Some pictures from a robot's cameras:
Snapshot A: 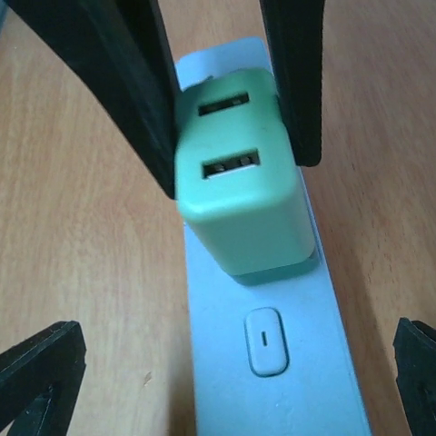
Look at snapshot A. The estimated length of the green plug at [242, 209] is 5.0 centimetres.
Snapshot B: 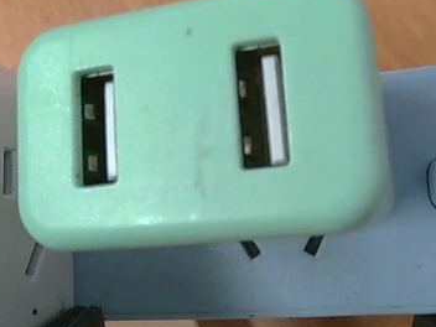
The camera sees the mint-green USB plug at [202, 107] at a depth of 5.0 centimetres.
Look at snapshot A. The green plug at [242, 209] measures 2.5 centimetres across.
